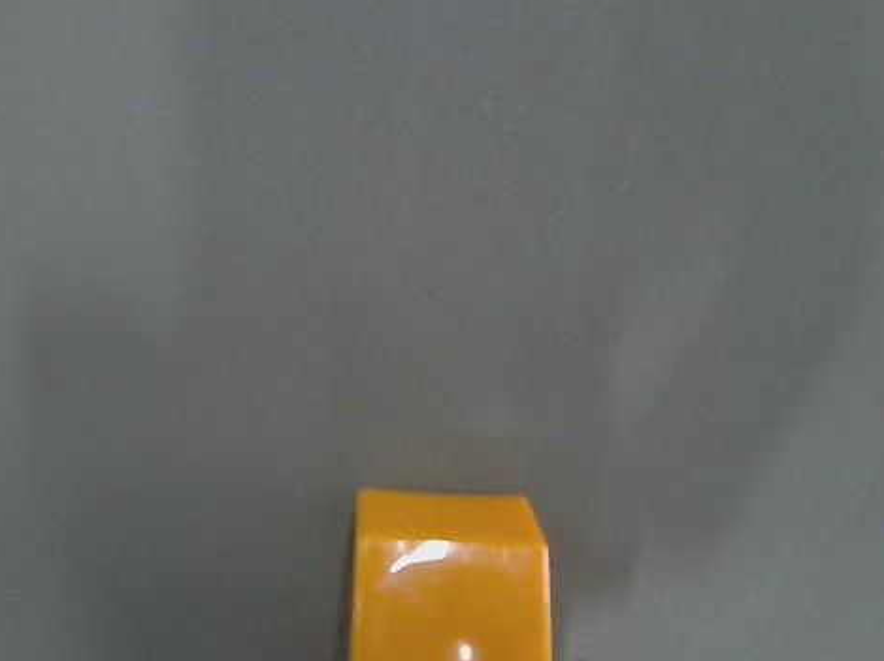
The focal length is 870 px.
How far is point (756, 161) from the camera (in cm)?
14.9
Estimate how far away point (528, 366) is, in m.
0.156
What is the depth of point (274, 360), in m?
0.155
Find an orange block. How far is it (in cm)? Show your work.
Pixel: (449, 620)
Endpoints: (353, 621), (549, 621)
Size in the image = 549 - 353 = 196 px
Actual size ≈ 3.1 cm
Distance = focal length * actual size / size in the image = 870 * 3.1 / 196 = 13.8 cm
